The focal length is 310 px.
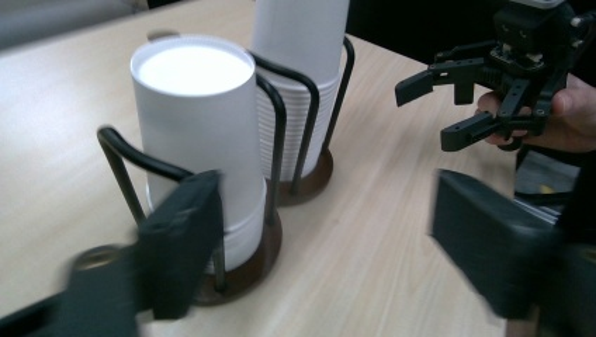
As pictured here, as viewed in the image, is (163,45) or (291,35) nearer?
(163,45)

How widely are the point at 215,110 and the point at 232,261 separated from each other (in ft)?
0.39

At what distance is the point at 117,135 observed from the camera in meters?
0.13

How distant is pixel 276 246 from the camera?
23.7 cm

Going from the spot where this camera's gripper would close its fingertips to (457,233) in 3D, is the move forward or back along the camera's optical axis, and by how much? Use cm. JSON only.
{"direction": "back", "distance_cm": 3.4}

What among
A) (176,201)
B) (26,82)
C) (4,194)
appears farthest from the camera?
(26,82)

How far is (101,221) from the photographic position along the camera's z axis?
24.1cm

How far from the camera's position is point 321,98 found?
0.23 meters

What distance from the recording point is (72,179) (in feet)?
0.87

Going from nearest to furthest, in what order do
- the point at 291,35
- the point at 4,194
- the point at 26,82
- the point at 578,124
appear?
the point at 291,35 < the point at 4,194 < the point at 578,124 < the point at 26,82

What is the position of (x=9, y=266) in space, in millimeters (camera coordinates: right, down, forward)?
(-199, 67, 209)

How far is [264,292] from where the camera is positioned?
22.2 centimetres

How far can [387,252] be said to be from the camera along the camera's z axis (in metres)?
0.26

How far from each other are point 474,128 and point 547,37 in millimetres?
91

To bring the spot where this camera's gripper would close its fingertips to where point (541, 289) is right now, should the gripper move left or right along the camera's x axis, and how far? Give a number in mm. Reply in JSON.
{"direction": "right", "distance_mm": 41}

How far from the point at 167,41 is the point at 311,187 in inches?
6.90

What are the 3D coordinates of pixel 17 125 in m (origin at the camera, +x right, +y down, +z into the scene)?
(-0.275, -0.042, 0.296)

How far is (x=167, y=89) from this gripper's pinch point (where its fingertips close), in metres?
0.07

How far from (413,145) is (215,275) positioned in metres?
0.28

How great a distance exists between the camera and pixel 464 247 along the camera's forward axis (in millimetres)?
77

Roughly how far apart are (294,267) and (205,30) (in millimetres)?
428

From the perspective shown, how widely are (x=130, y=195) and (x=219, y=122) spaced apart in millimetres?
88

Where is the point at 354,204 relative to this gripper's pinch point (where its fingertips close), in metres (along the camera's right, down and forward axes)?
(0.044, 0.027, 0.178)

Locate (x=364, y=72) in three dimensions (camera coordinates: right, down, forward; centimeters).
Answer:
(10.3, -15.1, 47.6)

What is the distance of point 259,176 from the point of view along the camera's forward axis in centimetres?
18.5

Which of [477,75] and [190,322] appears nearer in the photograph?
[190,322]

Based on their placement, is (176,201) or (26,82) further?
(26,82)
